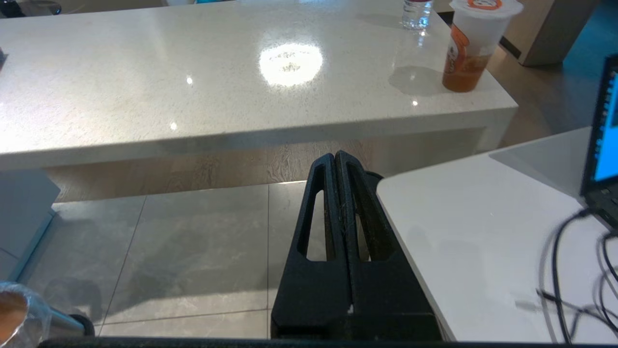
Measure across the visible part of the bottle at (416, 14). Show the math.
Physical span ≈ 5.8 cm
Edge pixels: (403, 14), (430, 14)
Span in the image = 430 - 403 = 27 px
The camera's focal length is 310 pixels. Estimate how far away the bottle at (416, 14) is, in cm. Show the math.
Depth = focal length · physical span / span in the image = 310 · 5.8 / 27 = 66.6 cm
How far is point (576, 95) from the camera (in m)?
1.867
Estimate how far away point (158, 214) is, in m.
1.410
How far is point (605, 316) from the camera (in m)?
0.381
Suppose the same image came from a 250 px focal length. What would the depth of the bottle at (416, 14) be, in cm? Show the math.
Depth = focal length · physical span / span in the image = 250 · 5.8 / 27 = 53.7 cm
